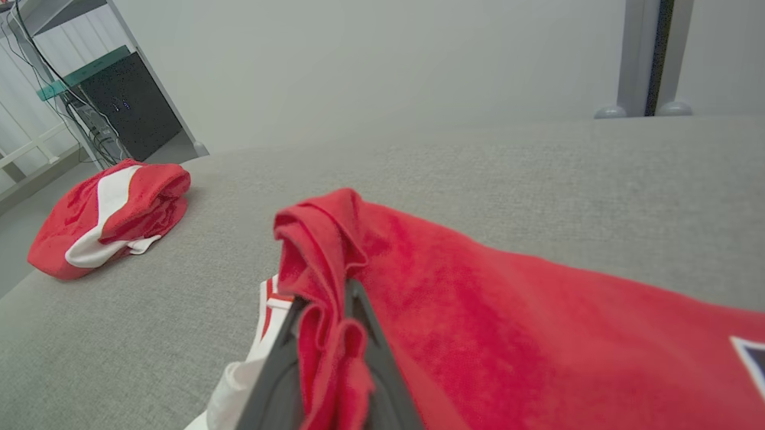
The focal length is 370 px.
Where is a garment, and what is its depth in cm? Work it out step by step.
Location: (124, 206)
Opposite edges: (28, 260), (189, 177)
Size in pixels = √((189 - 28)² + (260 - 177)²) = 181 px
Physical size ≈ 18.3 cm
Depth = focal length × physical size / size in pixels = 370 × 18.3 / 181 = 37.4 cm
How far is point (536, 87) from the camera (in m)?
0.519
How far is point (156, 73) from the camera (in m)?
0.942
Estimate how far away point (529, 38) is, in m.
0.483
